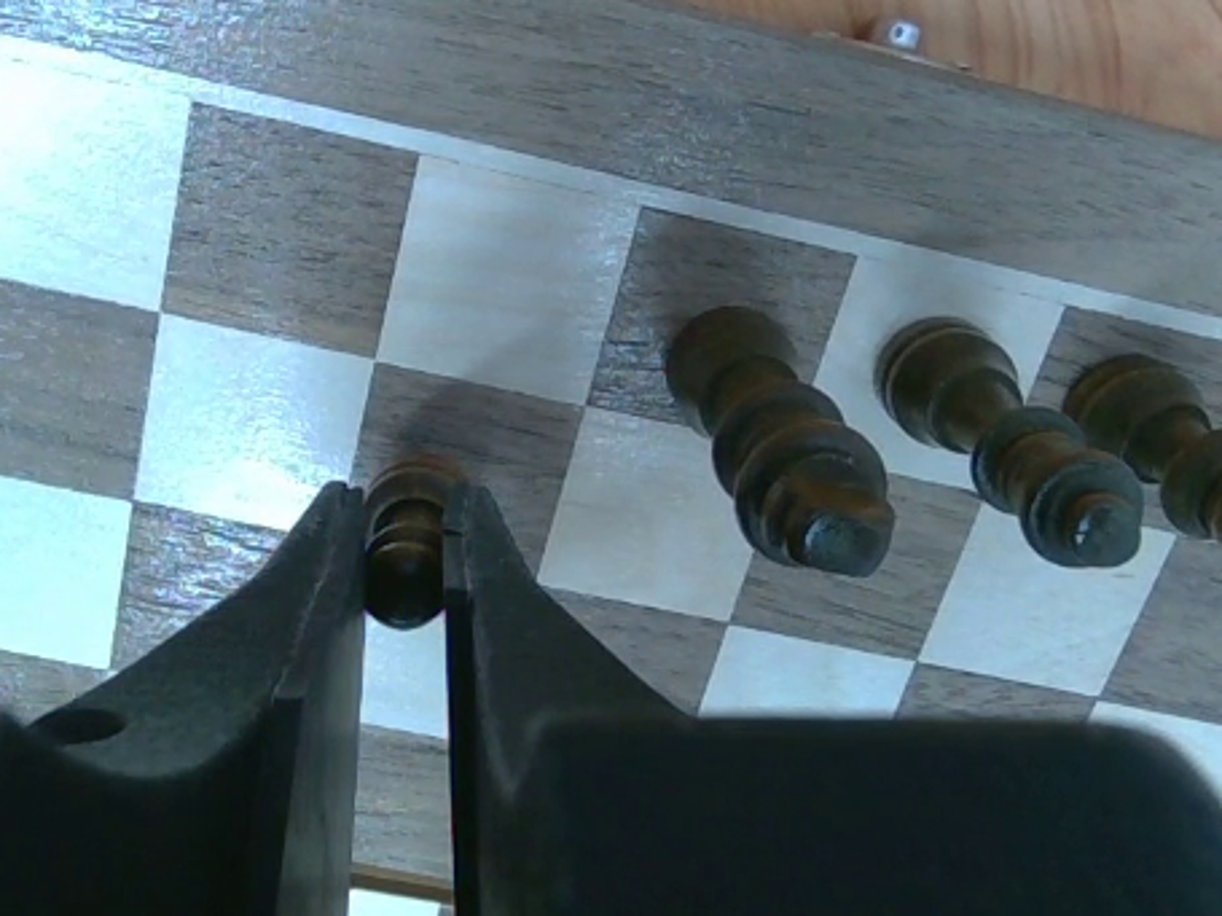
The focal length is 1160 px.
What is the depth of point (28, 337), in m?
0.162
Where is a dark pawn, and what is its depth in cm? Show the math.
Location: (1048, 479)
Edge pixels: (974, 488), (1048, 410)
Span in the image = sqrt((1048 - 974)^2 + (488 - 410)^2) = 108 px
True span: about 1.2 cm
Depth = focal length * true span / span in the image = 1160 * 1.2 / 108 = 12.9 cm
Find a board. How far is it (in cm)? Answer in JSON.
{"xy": [288, 192], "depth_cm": 15.5}
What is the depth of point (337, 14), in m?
0.148
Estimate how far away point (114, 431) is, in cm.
16.7
